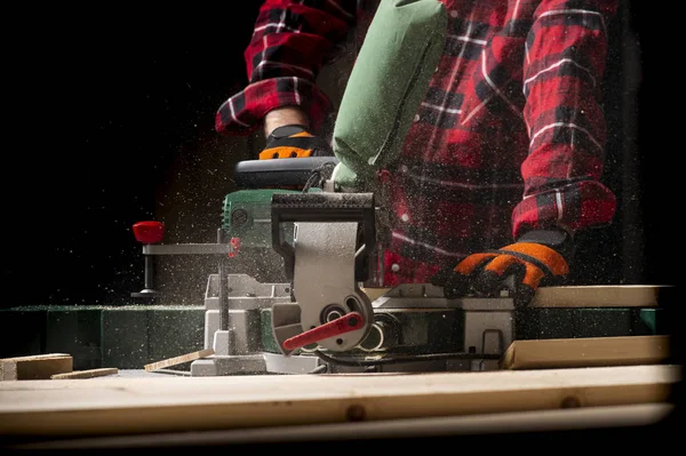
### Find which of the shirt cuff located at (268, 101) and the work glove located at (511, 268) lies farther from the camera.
The shirt cuff.

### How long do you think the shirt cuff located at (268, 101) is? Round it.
Approx. 0.2 m.

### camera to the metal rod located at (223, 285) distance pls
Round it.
Approx. 1.6 m.

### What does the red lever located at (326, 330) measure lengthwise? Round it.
Approx. 0.1 m.

